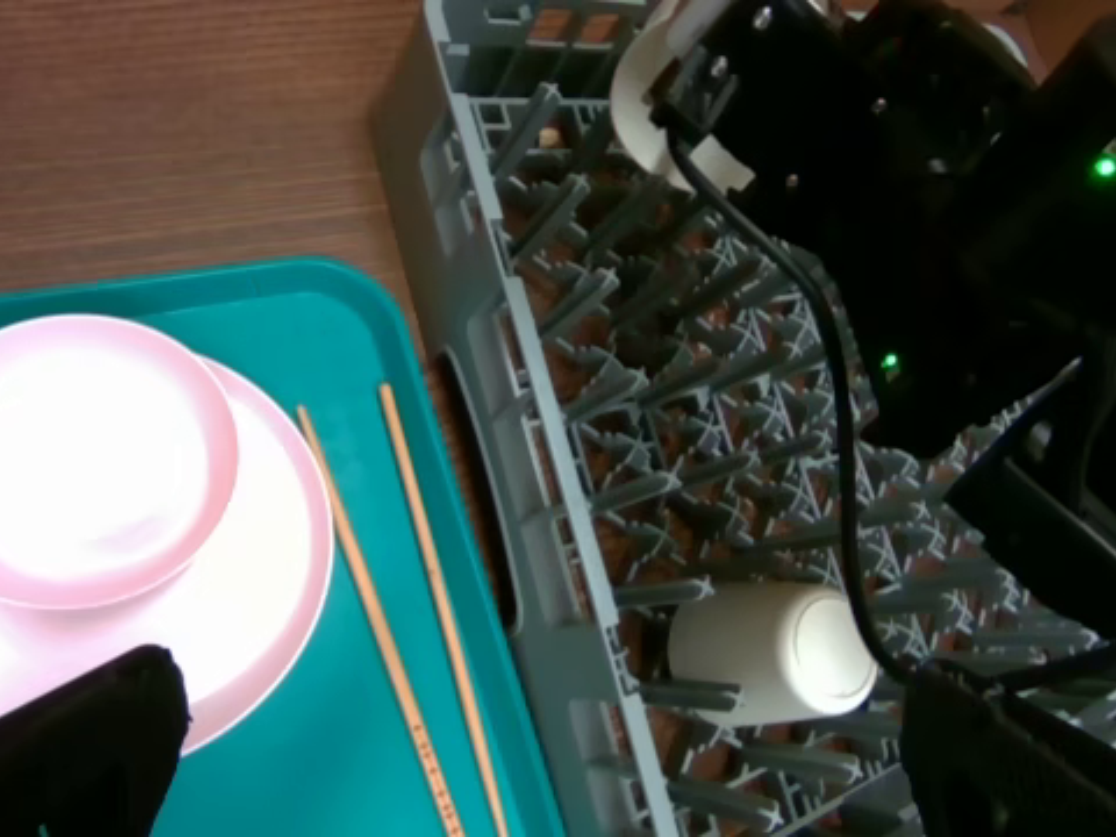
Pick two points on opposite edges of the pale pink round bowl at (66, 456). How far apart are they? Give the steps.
True span ≈ 12.4 cm
Edge pixels: (37, 319), (95, 606)
Span in pixels = √((95 - 37)² + (606 - 319)²) = 293 px
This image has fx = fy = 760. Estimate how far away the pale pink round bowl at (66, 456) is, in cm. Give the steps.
Depth = focal length × true span / span in pixels = 760 × 12.4 / 293 = 32.2 cm
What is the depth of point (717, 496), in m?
0.469
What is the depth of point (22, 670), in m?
0.312
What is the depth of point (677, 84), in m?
0.263
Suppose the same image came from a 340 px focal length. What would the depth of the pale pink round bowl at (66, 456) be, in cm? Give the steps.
Depth = focal length × true span / span in pixels = 340 × 12.4 / 293 = 14.4 cm
